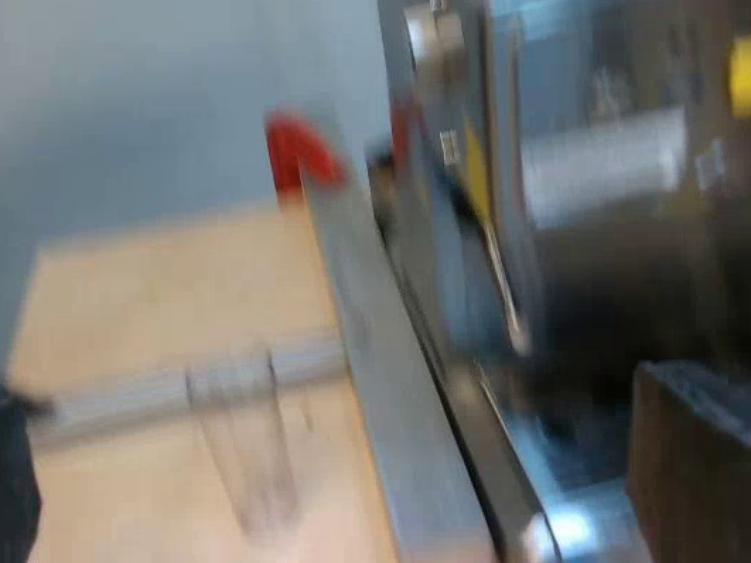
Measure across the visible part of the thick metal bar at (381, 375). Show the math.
True size ≈ 4.9 cm
Opposite edges: (355, 385), (425, 361)
Size in the image = √((425 - 355)² + (385 - 361)²) = 74 px
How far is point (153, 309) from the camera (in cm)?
75.5
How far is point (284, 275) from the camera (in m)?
0.77
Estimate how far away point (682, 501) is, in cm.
10.5
